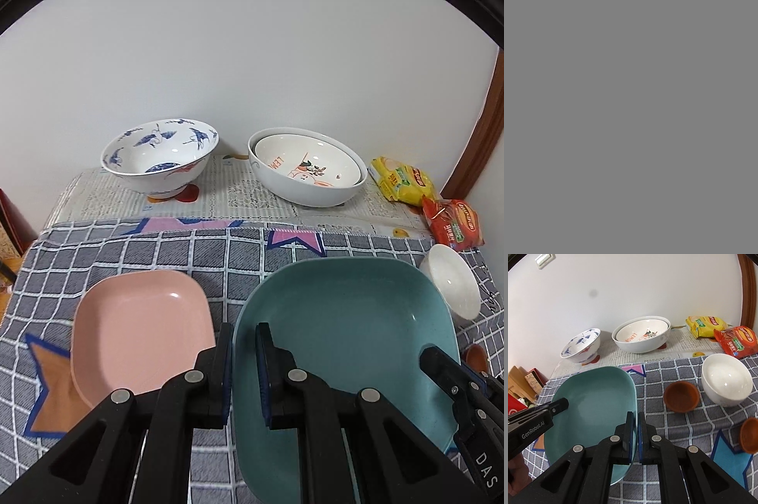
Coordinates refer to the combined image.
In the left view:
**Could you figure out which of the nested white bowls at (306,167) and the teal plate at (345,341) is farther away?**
I'd go with the nested white bowls.

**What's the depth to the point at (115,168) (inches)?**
Looks like 12.0 inches.

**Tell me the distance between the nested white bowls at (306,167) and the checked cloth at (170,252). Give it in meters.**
I get 0.295 meters.

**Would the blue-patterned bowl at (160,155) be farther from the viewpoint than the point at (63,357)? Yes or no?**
yes

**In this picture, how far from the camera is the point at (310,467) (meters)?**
0.038 meters or so.

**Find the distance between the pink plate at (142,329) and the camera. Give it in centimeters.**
The pink plate at (142,329) sits about 21.1 centimeters away.

